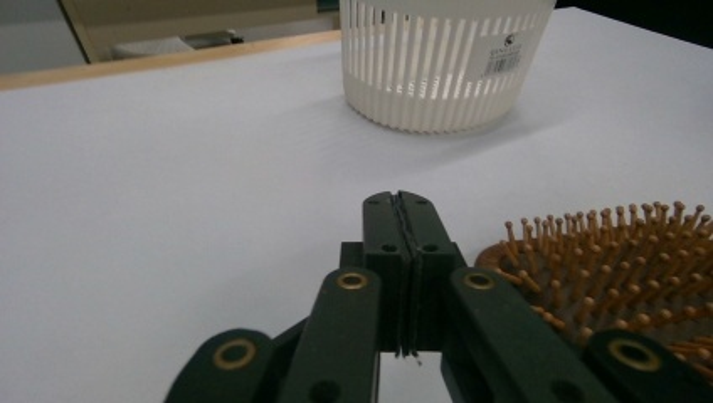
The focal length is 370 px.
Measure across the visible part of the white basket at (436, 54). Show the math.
True size ~ 13.4 cm
Edge pixels: (343, 66), (528, 66)
Size in the image = 528 - 343 = 185 px
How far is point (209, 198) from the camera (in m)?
0.213
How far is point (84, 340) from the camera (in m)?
0.147
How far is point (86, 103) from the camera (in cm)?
29.0
